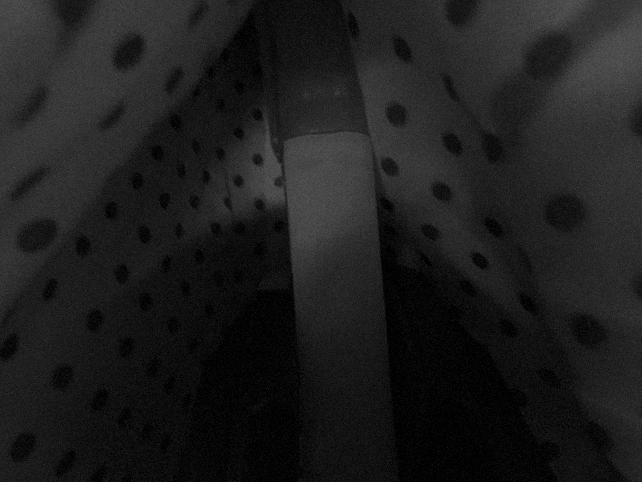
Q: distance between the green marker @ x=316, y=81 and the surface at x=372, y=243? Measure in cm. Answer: ~3.3 cm
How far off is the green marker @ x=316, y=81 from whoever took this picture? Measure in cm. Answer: 7.6 cm, roughly.
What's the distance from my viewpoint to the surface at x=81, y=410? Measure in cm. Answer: 7.5 cm or so.
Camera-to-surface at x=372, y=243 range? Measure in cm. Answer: The camera is 7.5 cm from the surface at x=372, y=243.
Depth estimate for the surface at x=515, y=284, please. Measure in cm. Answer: Looks like 7.0 cm.
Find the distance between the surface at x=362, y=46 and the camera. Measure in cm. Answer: Approximately 7.4 cm.
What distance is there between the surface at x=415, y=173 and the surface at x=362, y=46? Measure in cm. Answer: 2.6 cm or so.
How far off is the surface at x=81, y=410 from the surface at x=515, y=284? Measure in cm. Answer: Just about 8.4 cm.
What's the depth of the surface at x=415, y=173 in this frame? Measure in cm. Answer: 7.8 cm from the camera.
